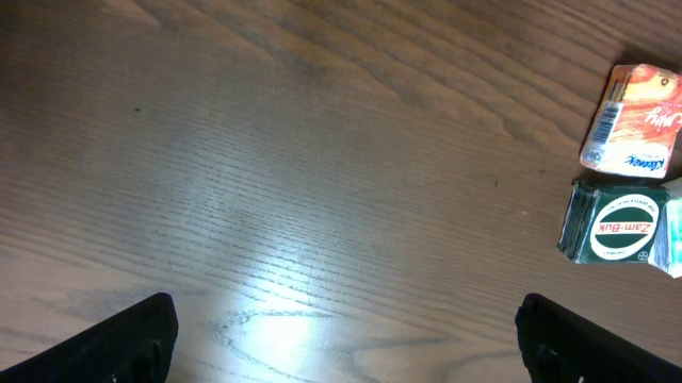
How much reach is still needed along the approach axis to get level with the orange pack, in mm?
~163mm
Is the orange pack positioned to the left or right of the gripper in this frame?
right
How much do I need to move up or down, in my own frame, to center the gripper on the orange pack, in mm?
15mm up
